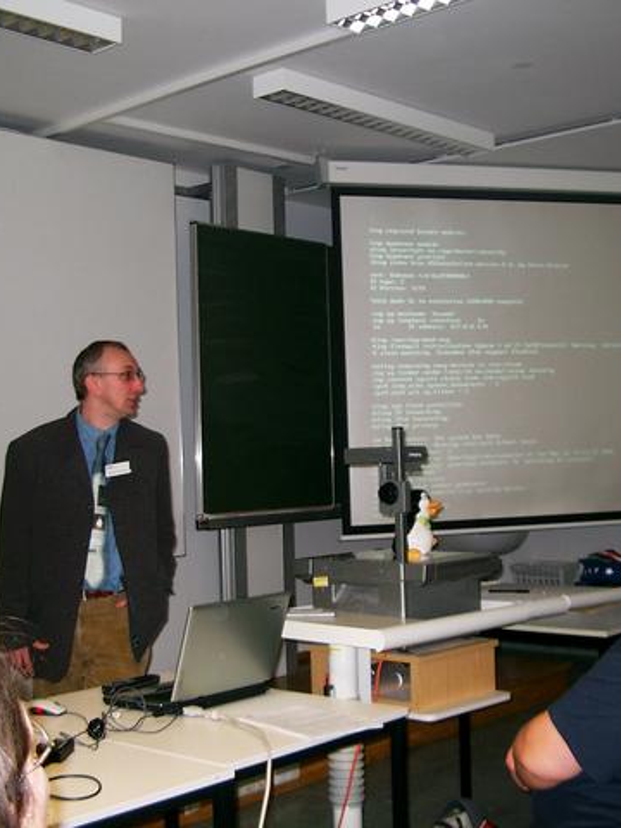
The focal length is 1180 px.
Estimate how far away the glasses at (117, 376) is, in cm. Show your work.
Endpoints: (87, 373), (146, 378)
Real span ≈ 17.7 cm
Apparent span = √((146 − 87)² + (378 − 373)²) = 59 px
Distance = focal length × real span ÷ apparent span = 1180 × 17.7 ÷ 59 = 354.0 cm
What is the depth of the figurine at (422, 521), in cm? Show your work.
Endpoints: (426, 491), (413, 561)
Real span ≈ 22.1 cm
Apparent span = √((426 − 413)² + (561 − 491)²) = 71 px
Distance = focal length × real span ÷ apparent span = 1180 × 22.1 ÷ 71 = 367.3 cm
